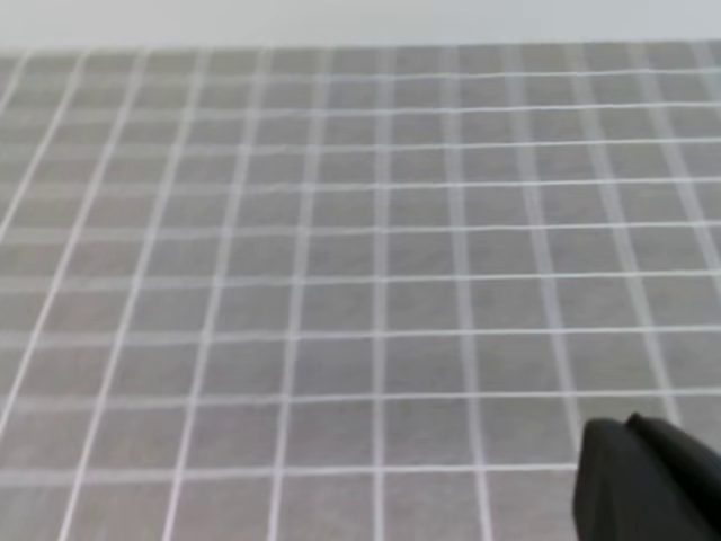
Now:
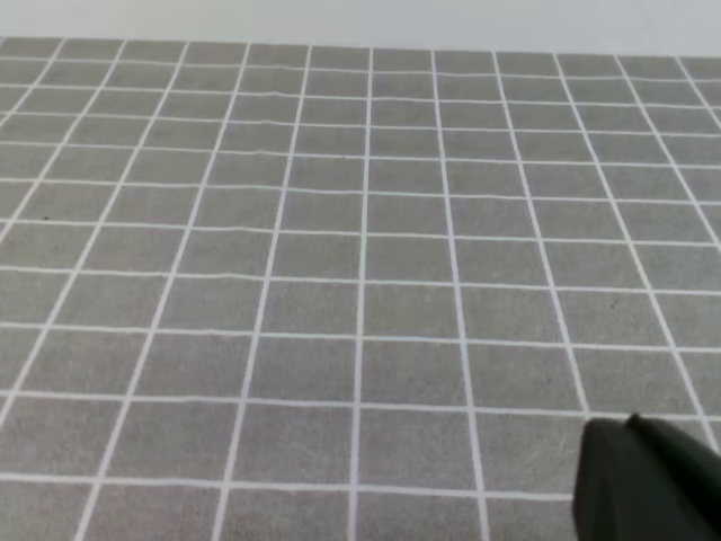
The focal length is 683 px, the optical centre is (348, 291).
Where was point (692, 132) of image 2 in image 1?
out of view
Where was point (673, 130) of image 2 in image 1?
out of view
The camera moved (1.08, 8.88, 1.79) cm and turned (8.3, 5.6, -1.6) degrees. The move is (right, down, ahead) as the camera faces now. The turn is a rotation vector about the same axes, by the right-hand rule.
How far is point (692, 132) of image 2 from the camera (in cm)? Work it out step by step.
Match in image 1: out of view, so can't triangulate
Estimated depth ≈ 49.3 cm
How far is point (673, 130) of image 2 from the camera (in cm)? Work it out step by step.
Match in image 1: out of view, so can't triangulate
Estimated depth ≈ 49.5 cm
